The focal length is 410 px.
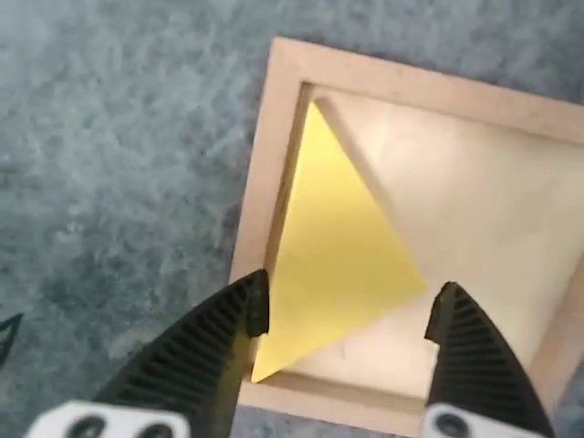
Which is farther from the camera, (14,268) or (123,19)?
(14,268)

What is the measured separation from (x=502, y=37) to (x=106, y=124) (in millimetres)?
124

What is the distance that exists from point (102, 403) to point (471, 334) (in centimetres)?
7.8

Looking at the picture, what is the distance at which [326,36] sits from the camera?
0.12 metres

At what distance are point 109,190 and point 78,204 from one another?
0.044 feet

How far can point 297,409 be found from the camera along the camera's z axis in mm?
152

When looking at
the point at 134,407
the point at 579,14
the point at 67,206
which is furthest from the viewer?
the point at 67,206

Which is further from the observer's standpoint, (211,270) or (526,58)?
(211,270)

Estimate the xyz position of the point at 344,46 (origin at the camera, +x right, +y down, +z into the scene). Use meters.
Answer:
(0.017, -0.049, 0.124)

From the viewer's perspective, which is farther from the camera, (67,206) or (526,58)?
(67,206)

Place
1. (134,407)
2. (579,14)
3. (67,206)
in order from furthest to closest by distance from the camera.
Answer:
(67,206)
(579,14)
(134,407)

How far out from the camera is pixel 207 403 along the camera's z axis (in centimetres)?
7.9

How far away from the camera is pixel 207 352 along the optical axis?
0.09 meters

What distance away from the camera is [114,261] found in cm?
14.9

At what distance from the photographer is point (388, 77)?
119mm

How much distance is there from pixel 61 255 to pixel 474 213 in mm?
145

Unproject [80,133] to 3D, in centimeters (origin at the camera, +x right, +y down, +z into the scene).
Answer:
(-6.8, -2.6, 13.8)

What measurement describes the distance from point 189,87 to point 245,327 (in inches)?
2.95

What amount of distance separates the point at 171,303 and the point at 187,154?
0.06 meters

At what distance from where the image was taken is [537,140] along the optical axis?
0.13 metres

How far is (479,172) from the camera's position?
0.431 ft

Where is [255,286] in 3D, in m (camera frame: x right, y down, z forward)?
(-0.009, 0.020, 0.115)

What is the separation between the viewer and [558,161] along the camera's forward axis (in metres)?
0.13
